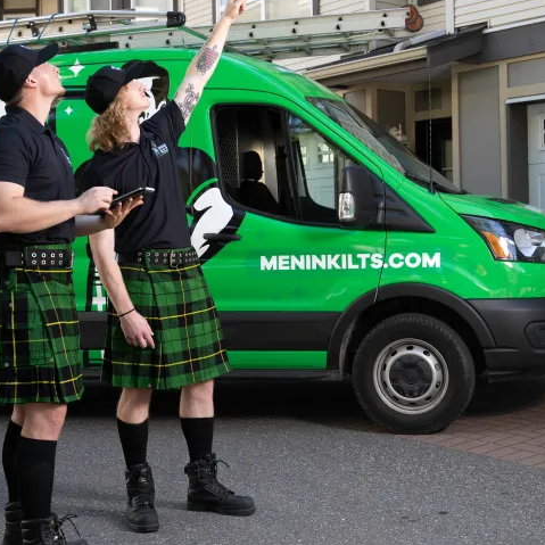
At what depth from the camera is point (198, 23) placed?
1539 cm

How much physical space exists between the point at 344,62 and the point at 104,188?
856 cm

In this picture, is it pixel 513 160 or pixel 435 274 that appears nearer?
pixel 435 274

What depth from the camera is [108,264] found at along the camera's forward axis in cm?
423

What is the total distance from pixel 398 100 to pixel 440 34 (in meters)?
1.68

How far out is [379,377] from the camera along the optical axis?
635cm

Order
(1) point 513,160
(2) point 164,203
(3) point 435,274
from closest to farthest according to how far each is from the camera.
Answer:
(2) point 164,203 → (3) point 435,274 → (1) point 513,160

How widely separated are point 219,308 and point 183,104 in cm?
209

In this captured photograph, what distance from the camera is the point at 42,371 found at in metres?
3.76

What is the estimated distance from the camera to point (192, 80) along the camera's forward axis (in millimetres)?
4744

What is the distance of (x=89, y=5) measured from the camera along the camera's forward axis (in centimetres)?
1886

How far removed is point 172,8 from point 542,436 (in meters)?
12.7

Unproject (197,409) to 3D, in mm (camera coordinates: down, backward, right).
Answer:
(633, -4632, -348)

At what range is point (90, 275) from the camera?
6.77 meters

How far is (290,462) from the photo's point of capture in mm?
5803

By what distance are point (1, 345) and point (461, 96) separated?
8119 mm

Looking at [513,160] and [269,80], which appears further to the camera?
[513,160]

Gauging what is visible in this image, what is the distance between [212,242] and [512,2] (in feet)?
17.9

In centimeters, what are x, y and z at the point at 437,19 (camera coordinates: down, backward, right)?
(-308, -1189, 201)

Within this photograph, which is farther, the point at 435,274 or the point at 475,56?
the point at 475,56

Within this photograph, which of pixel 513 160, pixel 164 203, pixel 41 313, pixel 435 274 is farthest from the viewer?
pixel 513 160

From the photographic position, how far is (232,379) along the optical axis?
21.7 ft

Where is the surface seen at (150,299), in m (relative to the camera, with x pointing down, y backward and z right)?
(0.12, -4.46, -0.55)
